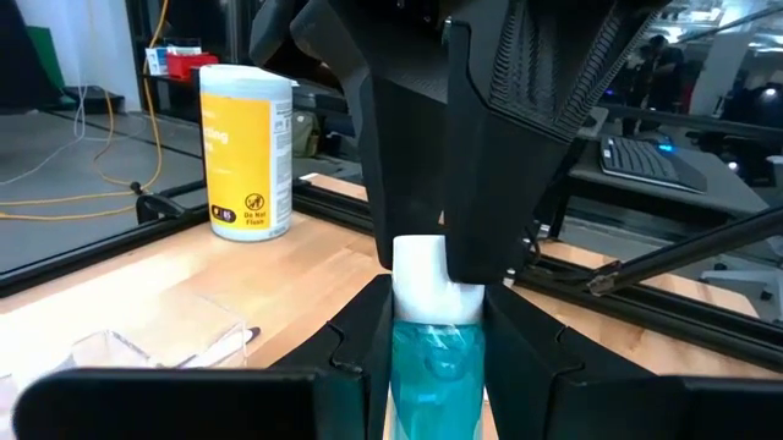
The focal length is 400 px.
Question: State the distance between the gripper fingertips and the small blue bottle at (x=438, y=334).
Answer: around 0.019 m

